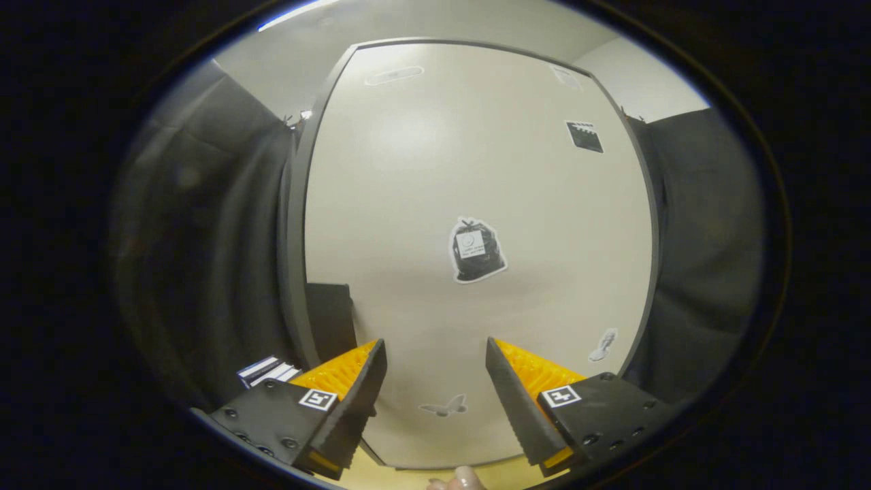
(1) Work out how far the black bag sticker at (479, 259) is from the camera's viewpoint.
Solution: 130mm
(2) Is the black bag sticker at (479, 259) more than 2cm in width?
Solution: yep
